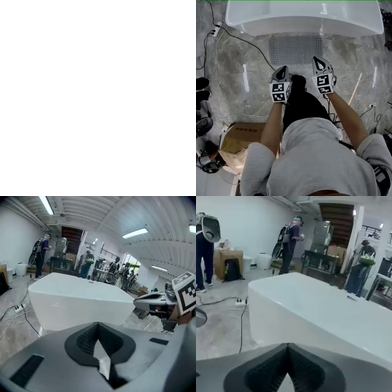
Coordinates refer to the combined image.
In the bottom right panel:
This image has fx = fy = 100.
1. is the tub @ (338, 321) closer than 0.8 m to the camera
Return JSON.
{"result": true}
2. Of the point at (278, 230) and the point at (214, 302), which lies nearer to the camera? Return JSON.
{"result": "point at (214, 302)"}
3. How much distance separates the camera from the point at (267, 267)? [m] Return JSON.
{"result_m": 3.28}
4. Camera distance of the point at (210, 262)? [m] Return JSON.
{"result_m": 1.39}
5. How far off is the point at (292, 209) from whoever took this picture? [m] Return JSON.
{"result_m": 3.44}
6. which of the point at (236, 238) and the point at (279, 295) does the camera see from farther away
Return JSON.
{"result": "point at (236, 238)"}
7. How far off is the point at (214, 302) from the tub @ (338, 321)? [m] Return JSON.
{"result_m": 1.57}
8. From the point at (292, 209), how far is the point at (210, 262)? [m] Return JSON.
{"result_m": 3.86}
